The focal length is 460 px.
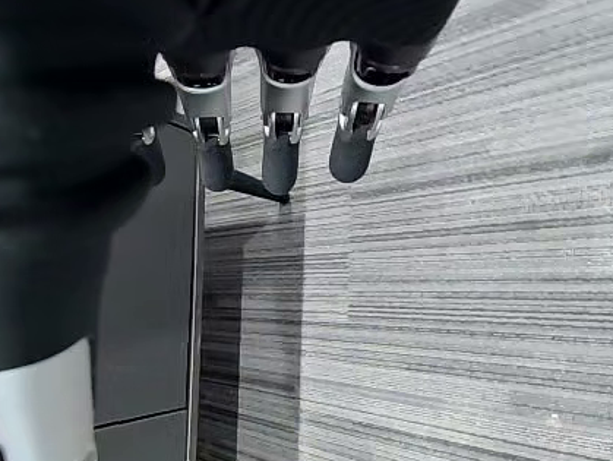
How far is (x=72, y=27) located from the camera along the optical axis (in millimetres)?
52

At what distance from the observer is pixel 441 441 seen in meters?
0.62

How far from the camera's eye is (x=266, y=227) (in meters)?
0.85

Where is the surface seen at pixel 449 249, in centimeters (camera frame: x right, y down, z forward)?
(18.8, 2.8, 65.4)

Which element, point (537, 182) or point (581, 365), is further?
point (537, 182)

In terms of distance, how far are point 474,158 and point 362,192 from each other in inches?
6.40

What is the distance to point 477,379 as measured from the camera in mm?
607

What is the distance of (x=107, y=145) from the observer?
6.2 cm

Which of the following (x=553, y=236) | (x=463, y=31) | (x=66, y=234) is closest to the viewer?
(x=66, y=234)

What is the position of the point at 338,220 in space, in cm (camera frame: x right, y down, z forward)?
(5.0, -1.5, 76.6)

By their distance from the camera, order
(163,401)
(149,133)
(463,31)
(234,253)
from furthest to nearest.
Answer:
(234,253) → (463,31) → (163,401) → (149,133)

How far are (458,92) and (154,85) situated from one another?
66.7 cm

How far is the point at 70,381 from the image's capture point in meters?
0.07

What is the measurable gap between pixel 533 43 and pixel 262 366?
1.991 feet

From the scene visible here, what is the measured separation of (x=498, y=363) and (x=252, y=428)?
0.44 meters

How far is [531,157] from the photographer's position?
2.011ft

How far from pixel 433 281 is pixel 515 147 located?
0.620ft

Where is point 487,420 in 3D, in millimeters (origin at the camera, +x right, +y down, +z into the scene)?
(226, 240, 593)

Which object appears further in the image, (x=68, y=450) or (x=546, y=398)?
(x=546, y=398)

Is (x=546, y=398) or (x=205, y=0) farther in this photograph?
(x=546, y=398)

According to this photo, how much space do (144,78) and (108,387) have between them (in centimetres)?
49.0

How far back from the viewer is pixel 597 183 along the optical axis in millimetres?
569

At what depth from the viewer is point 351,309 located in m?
0.73
